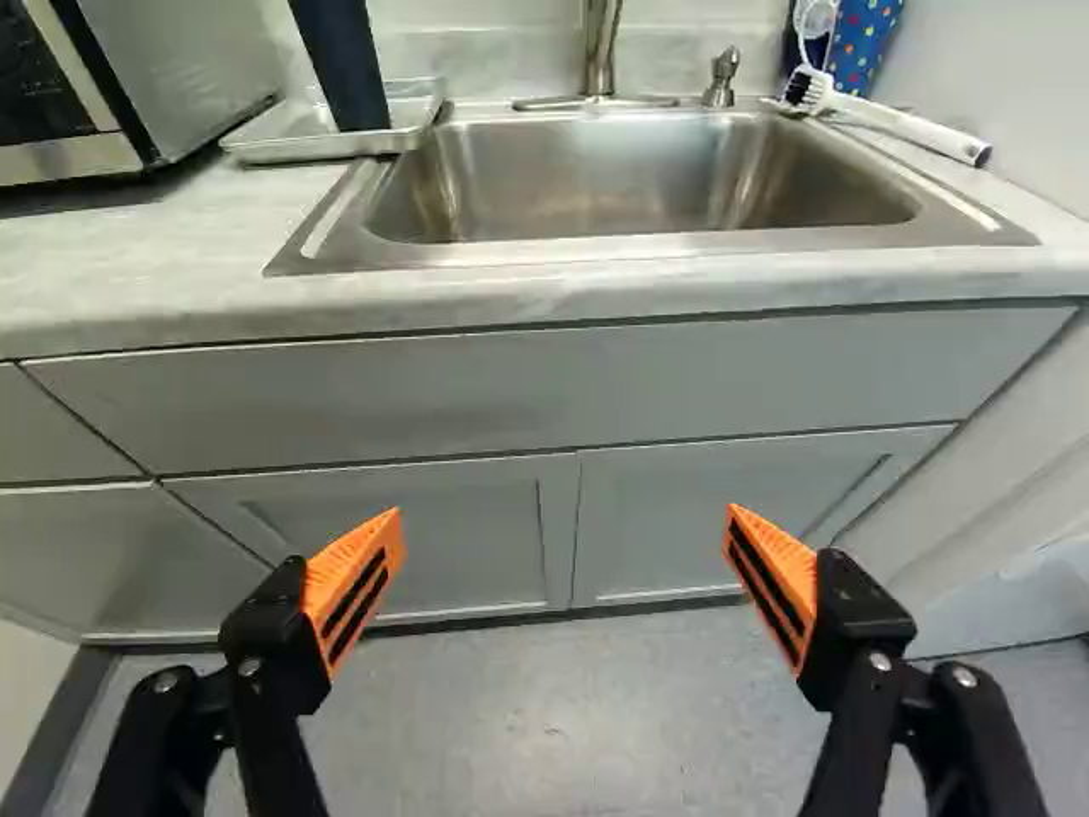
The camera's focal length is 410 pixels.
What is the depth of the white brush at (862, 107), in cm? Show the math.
Physical size ≈ 27.1 cm
Edges: (786, 84), (990, 146)
Size in the image = sqrt((990 - 786)^2 + (146 - 84)^2) = 213 px
Distance from the camera = focal length * physical size / size in the image = 410 * 27.1 / 213 = 52.2 cm
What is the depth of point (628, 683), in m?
0.865
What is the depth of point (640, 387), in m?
0.380
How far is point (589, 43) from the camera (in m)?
0.623
